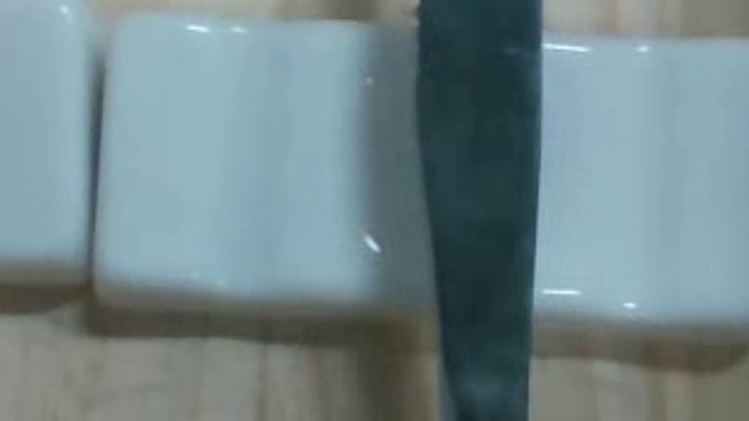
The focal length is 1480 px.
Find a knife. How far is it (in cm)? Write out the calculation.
Position in the image: (480, 8)
Opposite edges: (417, 91), (539, 91)
Size in the image = 539 - 417 = 122 px
Real size ≈ 1.5 cm
Depth = focal length × real size / size in the image = 1480 × 1.5 / 122 = 18.2 cm
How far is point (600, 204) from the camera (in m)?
0.23
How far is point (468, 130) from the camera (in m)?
0.18
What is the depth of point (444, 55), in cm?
18.4
